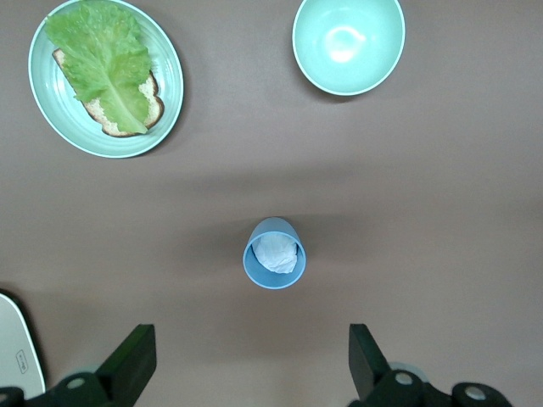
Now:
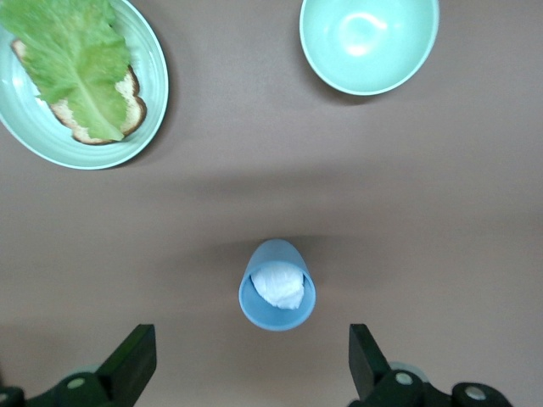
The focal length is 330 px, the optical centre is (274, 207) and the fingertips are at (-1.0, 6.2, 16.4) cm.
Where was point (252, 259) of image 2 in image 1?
[253, 233]
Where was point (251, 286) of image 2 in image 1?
[252, 254]
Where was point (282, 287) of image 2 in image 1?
[279, 256]
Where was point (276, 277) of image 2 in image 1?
[273, 248]
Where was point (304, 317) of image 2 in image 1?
[297, 278]
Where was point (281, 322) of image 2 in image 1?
[278, 283]
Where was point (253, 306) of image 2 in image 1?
[254, 271]
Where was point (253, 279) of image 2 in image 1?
[254, 249]
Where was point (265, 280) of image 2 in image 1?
[264, 250]
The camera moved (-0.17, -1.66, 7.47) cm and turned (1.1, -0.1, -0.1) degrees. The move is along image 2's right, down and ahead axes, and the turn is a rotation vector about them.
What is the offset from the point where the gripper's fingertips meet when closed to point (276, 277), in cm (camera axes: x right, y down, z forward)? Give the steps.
Match in image 1: (273, 248)
Lens distortion: small
Without the rotation = (273, 248) rotated by (-1.1, 0.1, 0.1) degrees = (273, 254)
Disparity in y = 254 − 277 = -23 px
Pixels from centre = 254 − 207 = 47 px
Depth = (focal length × move down − pixels from centre × move ahead) / disparity = (330 × (-1.66) − 47 × 7.47) / (-23) = (-547.8 − 351.09) / (-23) = -898.89 / (-23) = 39.1 cm
Right of the camera = (x − centre x) × depth / focal length = (276 − 274) × 39.1 / 330 = 0.2 cm
Down from the camera = (y − centre y) × depth / focal length = (277 − 207) × 39.1 / 330 = 8.3 cm
Offset = (right, down, depth) − fingertips = (0.2, 8.3, 39.1) − (-1.0, 6.2, 16.4) = (1.2, 2.1, 22.7) cm
Between the fingers? no
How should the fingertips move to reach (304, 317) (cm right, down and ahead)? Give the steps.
Match in image 1: (297, 278)
Lens distortion: small
Without the rotation = (297, 278) rotated by (-1.1, 0.1, 0.1) degrees = (298, 285)
Disparity in y = 285 − 317 = -32 px
Pixels from centre = 285 − 207 = 78 px
Depth = (focal length × move down − pixels from centre × move ahead) / disparity = (330 × (-1.66) − 78 × 7.47) / (-32) = (-547.8 − 582.66) / (-32) = -1130.46 / (-32) = 35.3 cm
Right of the camera = (x − centre x) × depth / focal length = (304 − 274) × 35.3 / 330 = 3.2 cm
Down from the camera = (y − centre y) × depth / focal length = (317 − 207) × 35.3 / 330 = 11.8 cm
Offset = (right, down, depth) − fingertips = (3.2, 11.8, 35.3) − (-1.0, 6.2, 16.4) = (4.2, 5.6, 18.9) cm
Between the fingers? no
